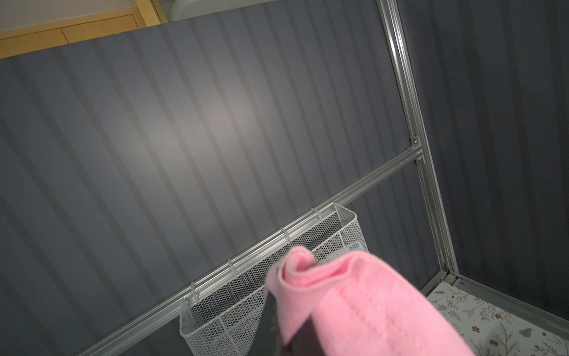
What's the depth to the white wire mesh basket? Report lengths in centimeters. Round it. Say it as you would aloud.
thirty-four centimetres
